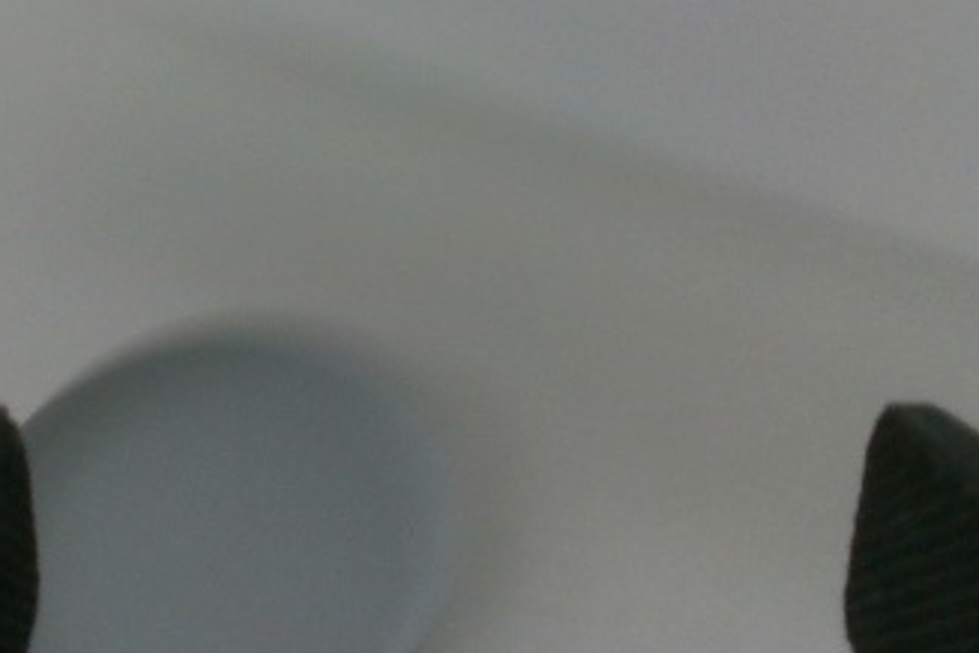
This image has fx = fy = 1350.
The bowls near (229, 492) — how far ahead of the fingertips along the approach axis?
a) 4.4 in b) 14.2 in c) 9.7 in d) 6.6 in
b
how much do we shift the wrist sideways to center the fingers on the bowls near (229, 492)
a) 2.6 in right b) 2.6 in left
b
